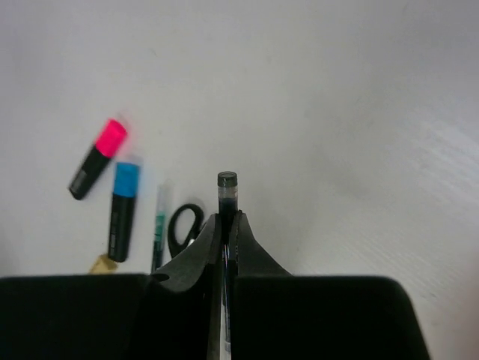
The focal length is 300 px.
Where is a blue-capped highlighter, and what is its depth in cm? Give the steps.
Pixel: (125, 187)
Edges: (115, 261), (128, 162)
Span in pixels = sqrt((128 - 115)^2 + (261 - 162)^2) = 100 px
True span ≈ 10.3 cm
Distance = focal length * true span / span in pixels = 300 * 10.3 / 100 = 30.9 cm
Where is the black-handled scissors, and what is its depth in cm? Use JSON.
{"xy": [175, 247], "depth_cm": 27.4}
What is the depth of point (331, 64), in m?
0.211
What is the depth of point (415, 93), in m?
0.189
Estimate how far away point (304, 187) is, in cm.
22.4
